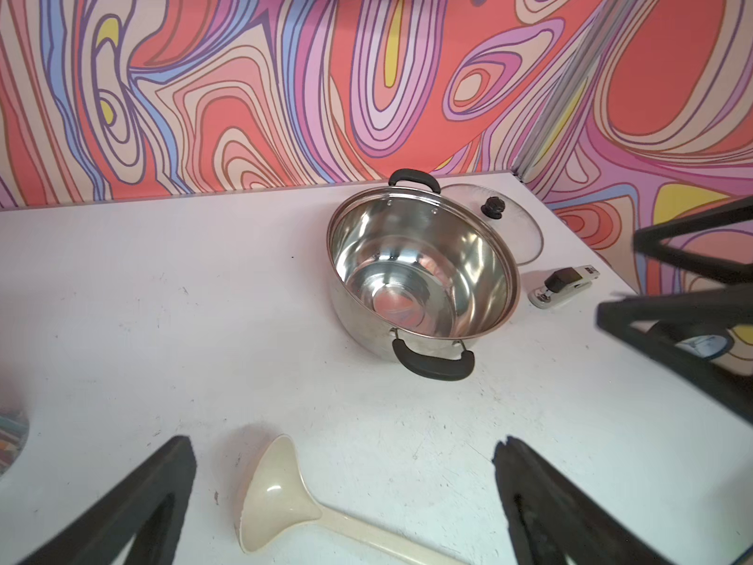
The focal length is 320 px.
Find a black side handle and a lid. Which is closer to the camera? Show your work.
Black side handle: at (411, 175), depth ~ 51.9 cm
Lid: at (508, 218), depth ~ 70.4 cm
Compare the depths: 51.9 < 70.4
Closer: black side handle
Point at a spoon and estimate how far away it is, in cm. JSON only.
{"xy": [279, 503], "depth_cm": 32.3}
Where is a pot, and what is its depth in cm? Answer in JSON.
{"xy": [424, 267], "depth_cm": 54.5}
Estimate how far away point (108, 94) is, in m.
0.477
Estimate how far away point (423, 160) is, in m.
0.775
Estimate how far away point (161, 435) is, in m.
0.345
